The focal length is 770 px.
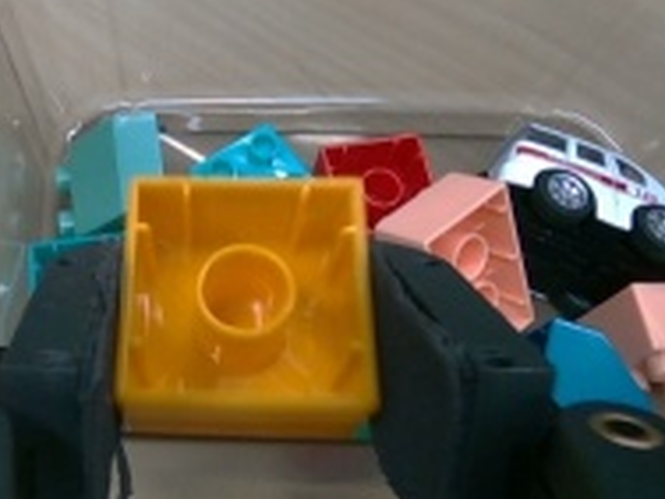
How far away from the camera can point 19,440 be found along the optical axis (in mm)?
68

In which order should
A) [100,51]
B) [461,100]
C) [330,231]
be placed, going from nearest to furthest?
[330,231]
[100,51]
[461,100]

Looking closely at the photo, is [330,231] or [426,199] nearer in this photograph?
[330,231]

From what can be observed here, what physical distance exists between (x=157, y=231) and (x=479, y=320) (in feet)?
0.140

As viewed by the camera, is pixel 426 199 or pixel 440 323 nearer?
pixel 440 323

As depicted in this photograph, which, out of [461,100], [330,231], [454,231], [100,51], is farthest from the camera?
[461,100]

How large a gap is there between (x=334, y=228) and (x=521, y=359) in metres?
0.035

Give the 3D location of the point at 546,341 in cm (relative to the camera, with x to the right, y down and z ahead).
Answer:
(5.6, 2.5, 22.4)

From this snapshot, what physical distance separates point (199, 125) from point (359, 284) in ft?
0.602

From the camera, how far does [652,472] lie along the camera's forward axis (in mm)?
69

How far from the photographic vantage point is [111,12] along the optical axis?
0.241 meters

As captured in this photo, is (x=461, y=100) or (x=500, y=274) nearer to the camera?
(x=500, y=274)

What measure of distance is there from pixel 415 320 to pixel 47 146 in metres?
0.199

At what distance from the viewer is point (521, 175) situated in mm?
230

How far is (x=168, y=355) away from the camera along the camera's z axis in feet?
0.298

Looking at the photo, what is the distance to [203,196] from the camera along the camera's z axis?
0.324ft

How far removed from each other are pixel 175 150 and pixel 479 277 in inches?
4.23

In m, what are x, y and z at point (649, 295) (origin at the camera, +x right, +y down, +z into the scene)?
(0.084, 0.013, 0.232)

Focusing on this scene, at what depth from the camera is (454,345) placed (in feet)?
0.259

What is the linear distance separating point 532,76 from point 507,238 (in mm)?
93

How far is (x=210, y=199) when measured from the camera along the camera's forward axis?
100mm

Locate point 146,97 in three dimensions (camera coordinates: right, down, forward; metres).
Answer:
(-0.066, -0.054, 0.267)

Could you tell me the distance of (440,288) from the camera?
0.299 ft
